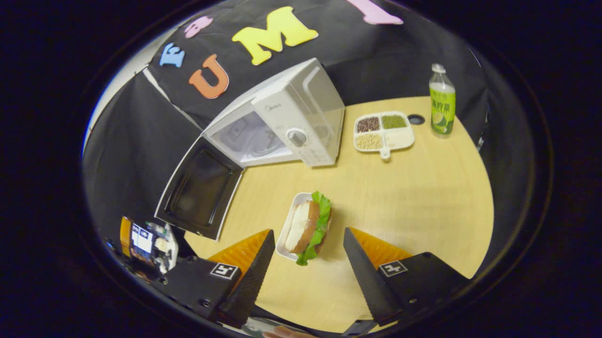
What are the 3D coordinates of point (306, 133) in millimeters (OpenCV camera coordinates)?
(6, -87, 285)

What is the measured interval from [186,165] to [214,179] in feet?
0.434

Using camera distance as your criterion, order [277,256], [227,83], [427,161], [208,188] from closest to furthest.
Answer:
[427,161]
[277,256]
[208,188]
[227,83]

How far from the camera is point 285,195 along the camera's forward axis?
1.319 feet

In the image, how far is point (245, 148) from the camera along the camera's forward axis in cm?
60.7

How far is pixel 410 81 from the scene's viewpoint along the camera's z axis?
35.3 cm

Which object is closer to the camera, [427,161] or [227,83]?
[427,161]

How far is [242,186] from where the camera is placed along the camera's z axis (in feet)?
1.795

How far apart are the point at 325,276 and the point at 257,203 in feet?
1.015

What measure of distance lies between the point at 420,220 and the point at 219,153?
647 millimetres

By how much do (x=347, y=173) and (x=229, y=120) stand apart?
331 mm

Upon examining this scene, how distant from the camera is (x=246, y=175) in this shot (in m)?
0.576

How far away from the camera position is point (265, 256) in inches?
3.88

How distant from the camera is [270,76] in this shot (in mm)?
529

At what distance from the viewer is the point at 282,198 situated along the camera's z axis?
401 millimetres

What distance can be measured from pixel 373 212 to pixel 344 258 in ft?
0.368

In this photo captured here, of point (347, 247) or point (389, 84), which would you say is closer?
point (347, 247)

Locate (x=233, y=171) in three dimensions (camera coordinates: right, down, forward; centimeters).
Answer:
(-28.3, -0.3, 56.3)

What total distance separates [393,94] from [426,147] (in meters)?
0.352

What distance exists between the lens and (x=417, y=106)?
0.335 metres

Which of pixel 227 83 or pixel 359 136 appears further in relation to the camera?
pixel 227 83

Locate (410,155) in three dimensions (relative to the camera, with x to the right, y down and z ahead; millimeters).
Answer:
(241, -42, 273)

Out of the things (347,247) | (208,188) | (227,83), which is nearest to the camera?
(347,247)
